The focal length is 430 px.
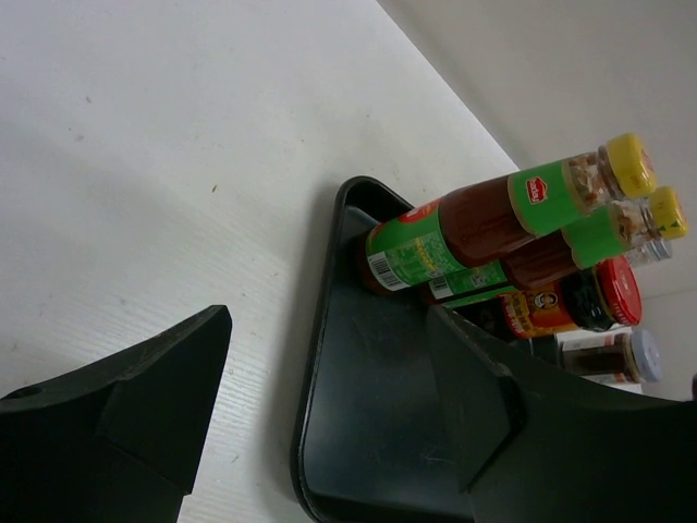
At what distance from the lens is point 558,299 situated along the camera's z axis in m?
0.346

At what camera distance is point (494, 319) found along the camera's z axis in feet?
1.266

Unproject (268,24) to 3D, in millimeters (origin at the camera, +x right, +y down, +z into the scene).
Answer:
(-58, -195, 337)

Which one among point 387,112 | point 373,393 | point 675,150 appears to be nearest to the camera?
point 373,393

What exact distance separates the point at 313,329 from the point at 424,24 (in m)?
0.444

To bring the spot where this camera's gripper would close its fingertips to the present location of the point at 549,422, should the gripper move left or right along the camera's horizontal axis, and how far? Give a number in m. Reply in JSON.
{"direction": "right", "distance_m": 0.036}

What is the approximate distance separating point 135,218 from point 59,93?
73 millimetres

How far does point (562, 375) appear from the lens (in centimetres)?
8.3

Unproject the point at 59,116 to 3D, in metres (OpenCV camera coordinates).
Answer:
(-0.141, -0.076, 0.211)

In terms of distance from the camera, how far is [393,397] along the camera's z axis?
316mm

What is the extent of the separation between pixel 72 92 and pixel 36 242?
0.281 feet

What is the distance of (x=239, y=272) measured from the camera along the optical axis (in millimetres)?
257

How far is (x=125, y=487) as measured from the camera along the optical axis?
0.079 m

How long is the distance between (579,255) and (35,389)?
301 millimetres

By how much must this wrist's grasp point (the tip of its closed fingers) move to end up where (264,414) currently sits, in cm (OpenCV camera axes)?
(-3.9, 6.7, 9.2)

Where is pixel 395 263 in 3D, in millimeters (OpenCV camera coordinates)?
(39, -3, 297)

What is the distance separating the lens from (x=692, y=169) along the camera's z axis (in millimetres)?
602

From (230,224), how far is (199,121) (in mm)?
70

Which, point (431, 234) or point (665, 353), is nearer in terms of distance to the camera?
point (431, 234)

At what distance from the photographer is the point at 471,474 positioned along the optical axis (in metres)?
0.100

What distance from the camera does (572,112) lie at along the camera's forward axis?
57.2cm

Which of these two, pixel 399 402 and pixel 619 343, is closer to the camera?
pixel 399 402

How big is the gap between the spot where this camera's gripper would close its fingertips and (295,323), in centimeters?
12.9

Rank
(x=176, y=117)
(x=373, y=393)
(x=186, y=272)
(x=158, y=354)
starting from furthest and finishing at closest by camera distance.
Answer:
1. (x=373, y=393)
2. (x=176, y=117)
3. (x=186, y=272)
4. (x=158, y=354)

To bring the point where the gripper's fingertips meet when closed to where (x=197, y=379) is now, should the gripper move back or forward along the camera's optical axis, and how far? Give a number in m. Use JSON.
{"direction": "back", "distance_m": 0.033}

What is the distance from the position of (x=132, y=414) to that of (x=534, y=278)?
0.288 meters
